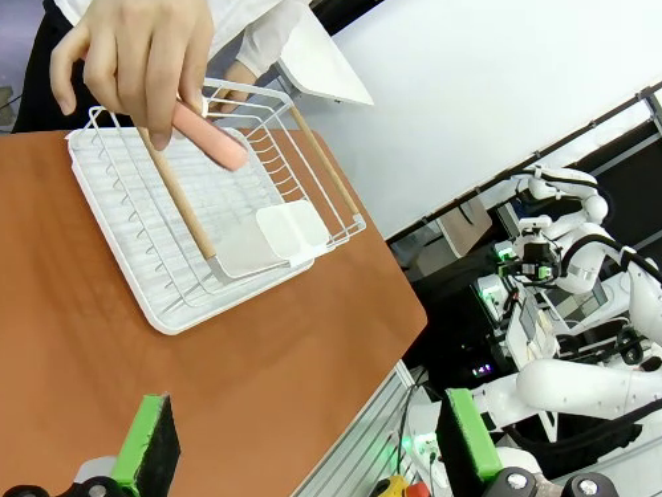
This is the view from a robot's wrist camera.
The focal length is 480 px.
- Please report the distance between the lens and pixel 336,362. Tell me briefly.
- That's 83.0 cm.
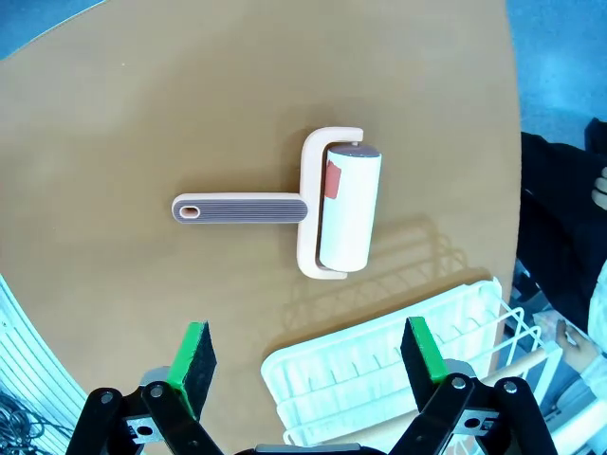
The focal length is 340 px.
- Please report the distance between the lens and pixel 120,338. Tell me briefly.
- That's 32.8 cm.
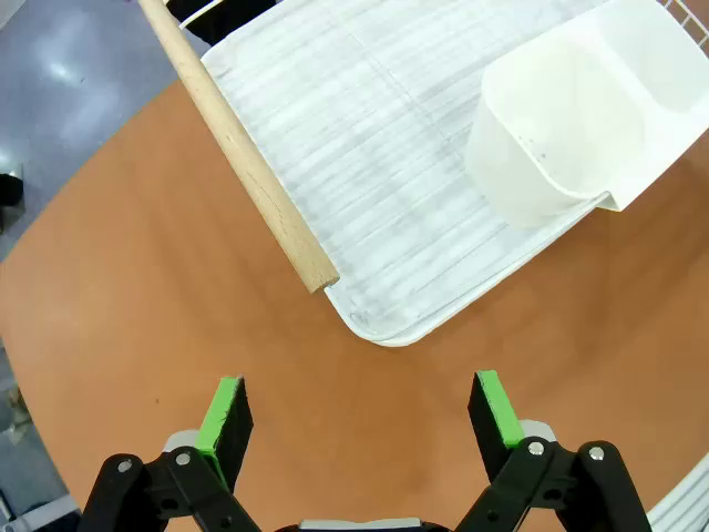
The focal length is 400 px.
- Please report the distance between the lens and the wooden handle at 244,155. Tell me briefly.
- That's 17.0 cm.
